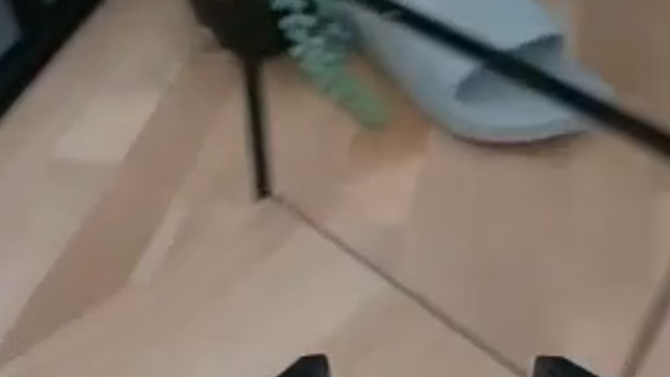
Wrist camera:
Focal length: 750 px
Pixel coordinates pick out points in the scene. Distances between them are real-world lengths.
The distance from pixel x=370, y=174 to pixel x=514, y=373 is 19.9 centimetres.
Pixel x=567, y=241 appears at a camera distance of 43.1 centimetres.
Behind pixel x=514, y=373, at a greater camera distance, sits pixel x=269, y=211, by 7.6 centimetres.
From the viewpoint of this photo, pixel x=209, y=364 is 31.4 centimetres away.
The range from the camera to pixel x=453, y=102 is 49.3 centimetres.
distance from pixel x=209, y=364 to pixel x=269, y=211 is roughly 9.7 centimetres
